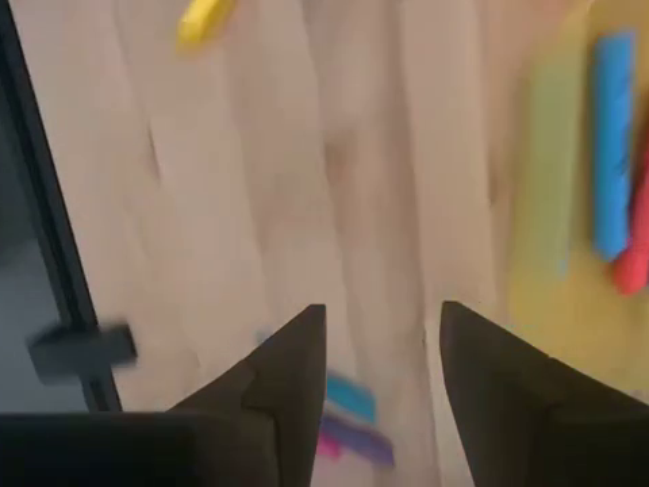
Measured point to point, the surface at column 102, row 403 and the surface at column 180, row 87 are 0.19m apart.
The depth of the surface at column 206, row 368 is 0.27m.
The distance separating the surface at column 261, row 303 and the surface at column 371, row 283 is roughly 0.07m.
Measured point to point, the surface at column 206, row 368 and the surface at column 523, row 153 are 0.23m apart.
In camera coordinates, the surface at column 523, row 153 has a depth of 0.25m.
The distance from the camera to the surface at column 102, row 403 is 0.27m.
